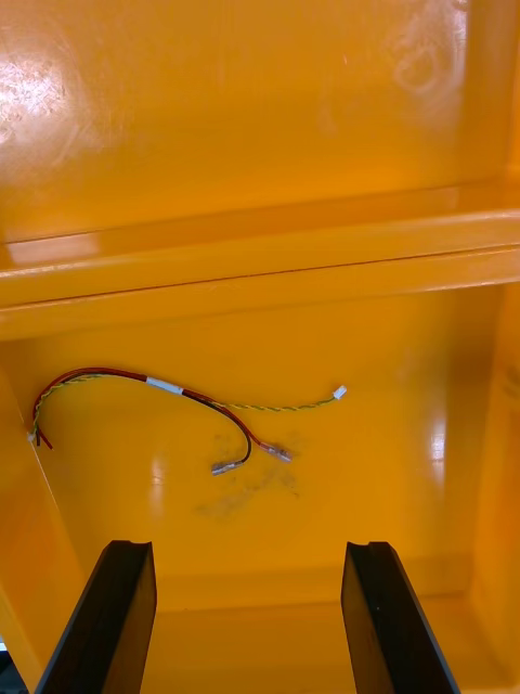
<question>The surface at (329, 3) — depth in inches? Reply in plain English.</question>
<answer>The scene depth at the surface at (329, 3) is 7.4 inches.</answer>
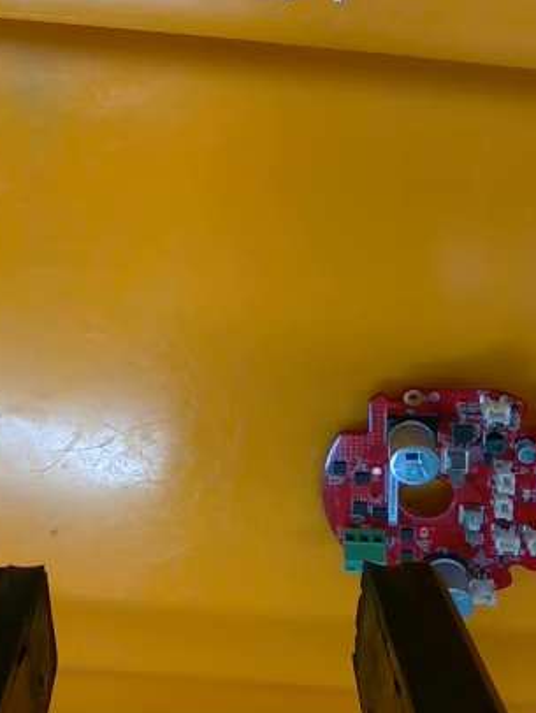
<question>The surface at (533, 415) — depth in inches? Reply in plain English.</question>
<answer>The scene depth at the surface at (533, 415) is 10.2 inches.</answer>
